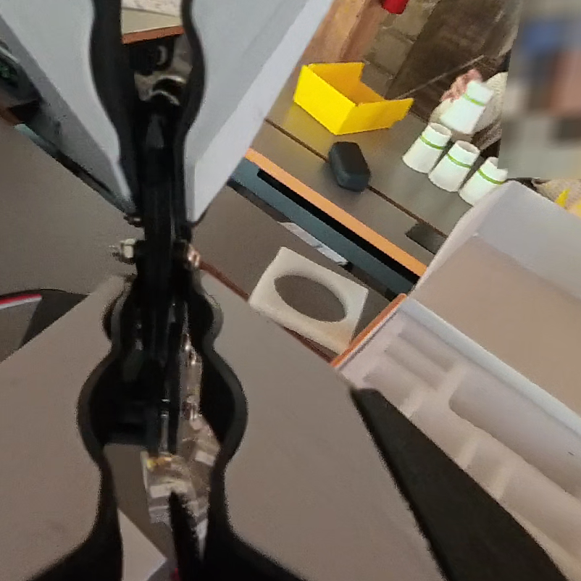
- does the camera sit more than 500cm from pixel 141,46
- no
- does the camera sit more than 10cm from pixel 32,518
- no
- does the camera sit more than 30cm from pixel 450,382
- yes
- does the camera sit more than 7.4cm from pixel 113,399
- yes
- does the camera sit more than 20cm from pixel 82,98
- no
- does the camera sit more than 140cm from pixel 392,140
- yes
